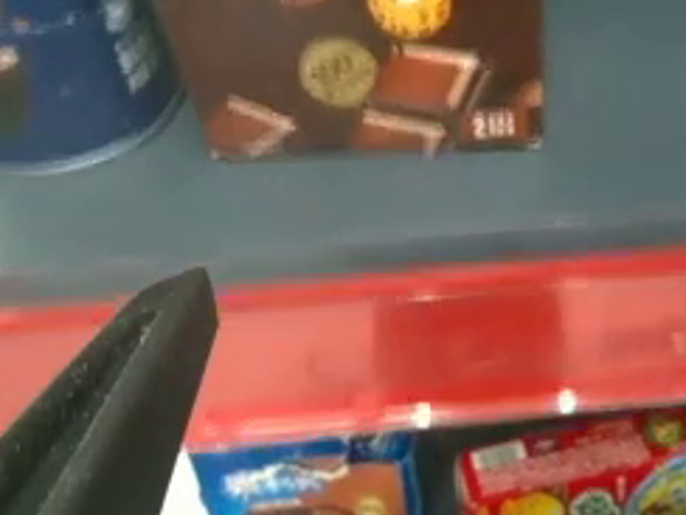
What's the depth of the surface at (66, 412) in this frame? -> 102 millimeters
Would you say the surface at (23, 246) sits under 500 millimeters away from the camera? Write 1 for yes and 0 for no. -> 1
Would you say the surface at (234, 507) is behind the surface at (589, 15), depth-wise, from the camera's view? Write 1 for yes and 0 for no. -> 1
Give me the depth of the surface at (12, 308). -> 238 millimeters
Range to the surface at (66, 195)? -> 256 millimeters
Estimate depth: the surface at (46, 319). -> 234 millimeters
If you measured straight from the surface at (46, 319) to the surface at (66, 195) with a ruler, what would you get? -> 38 millimeters
